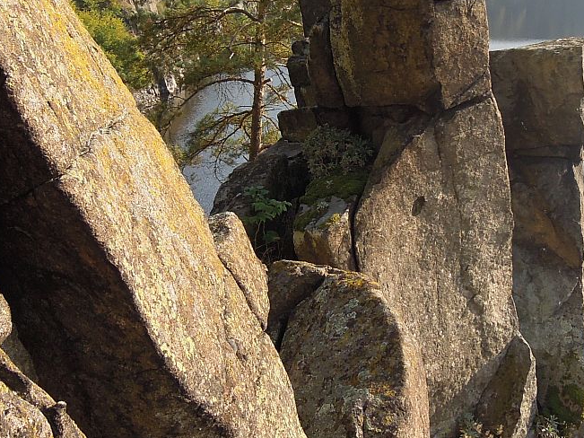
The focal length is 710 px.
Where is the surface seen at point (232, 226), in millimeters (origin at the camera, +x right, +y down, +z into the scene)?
(-645, 67, 7915)

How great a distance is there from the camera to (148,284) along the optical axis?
5.16m

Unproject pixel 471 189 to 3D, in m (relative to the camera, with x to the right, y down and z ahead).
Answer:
(2.72, -0.45, 10.67)

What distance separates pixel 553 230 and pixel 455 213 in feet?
10.5

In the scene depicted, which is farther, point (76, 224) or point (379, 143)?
point (379, 143)

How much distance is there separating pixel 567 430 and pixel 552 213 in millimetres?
3640

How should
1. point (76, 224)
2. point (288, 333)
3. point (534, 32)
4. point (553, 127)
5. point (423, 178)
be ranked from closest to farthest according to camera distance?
point (76, 224) → point (288, 333) → point (423, 178) → point (553, 127) → point (534, 32)

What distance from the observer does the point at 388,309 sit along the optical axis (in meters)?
8.04

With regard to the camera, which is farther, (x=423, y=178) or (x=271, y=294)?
(x=423, y=178)

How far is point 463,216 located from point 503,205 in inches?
32.7

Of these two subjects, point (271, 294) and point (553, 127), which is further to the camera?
point (553, 127)

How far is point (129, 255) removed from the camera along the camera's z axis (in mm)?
5035

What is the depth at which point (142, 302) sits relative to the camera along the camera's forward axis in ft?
16.6

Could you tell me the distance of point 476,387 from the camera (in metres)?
11.0

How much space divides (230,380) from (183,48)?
14893mm

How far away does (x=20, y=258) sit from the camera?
16.2 feet

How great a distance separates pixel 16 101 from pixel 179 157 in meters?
15.1

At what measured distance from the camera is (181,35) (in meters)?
19.6

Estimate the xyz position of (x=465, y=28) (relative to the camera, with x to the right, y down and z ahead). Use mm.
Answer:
(2521, -2771, 10012)

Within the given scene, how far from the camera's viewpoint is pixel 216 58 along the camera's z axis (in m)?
18.7

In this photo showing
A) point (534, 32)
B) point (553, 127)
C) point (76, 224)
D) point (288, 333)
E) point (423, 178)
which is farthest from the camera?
point (534, 32)

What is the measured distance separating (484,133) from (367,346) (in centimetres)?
442

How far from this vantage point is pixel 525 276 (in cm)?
1293
